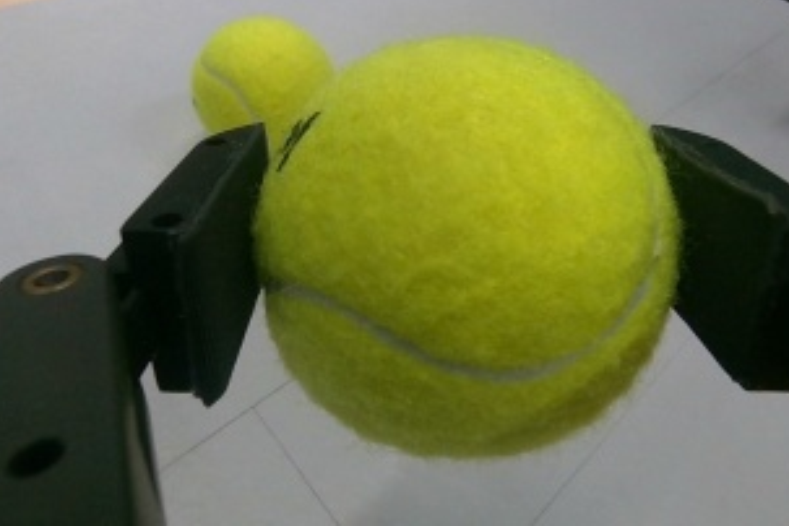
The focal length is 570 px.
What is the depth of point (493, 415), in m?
0.079
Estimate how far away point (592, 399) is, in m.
0.082
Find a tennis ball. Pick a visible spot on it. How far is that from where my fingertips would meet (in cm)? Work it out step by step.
Where the fingertips would meet: pixel (443, 189), depth: about 10.8 cm
Tennis ball: pixel (467, 225), depth: about 7.5 cm
Ahead = object depth - fingertip depth = 7.5 - 10.8 = -3.3 cm
Right of the fingertips: about 0.2 cm
Down from the fingertips: about 0.6 cm
Straight-line distance = sqrt(ahead^2 + right^2 + down^2) = sqrt((-3.3)^2 + 0.2^2 + 0.6^2) = 3.4 cm
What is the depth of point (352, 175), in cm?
8.1
